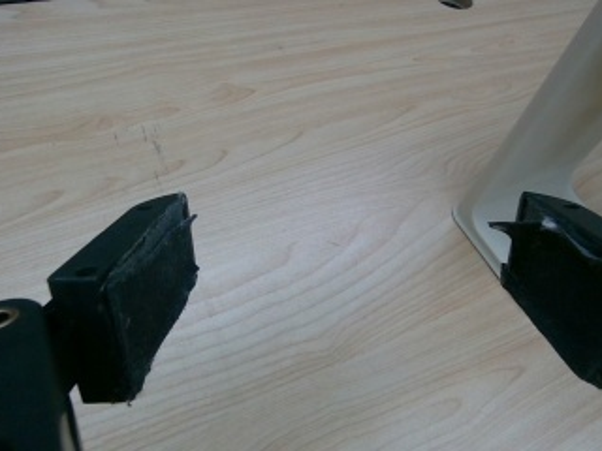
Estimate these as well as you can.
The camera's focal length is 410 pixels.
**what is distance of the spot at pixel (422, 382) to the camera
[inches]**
9.3 inches

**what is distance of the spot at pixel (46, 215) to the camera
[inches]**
10.9 inches

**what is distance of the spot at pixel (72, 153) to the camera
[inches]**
12.2 inches

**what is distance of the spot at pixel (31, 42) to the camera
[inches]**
14.7 inches

